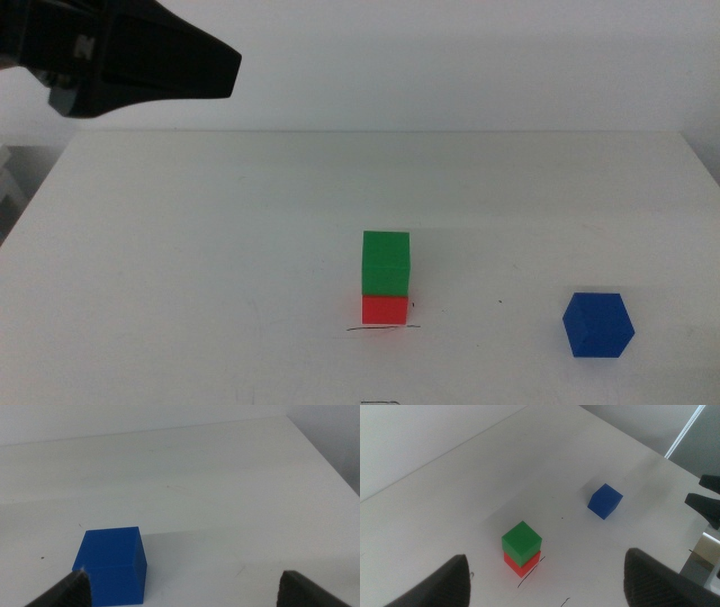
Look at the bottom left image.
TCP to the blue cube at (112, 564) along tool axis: 11.9 centimetres
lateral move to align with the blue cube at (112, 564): 5.1 centimetres left
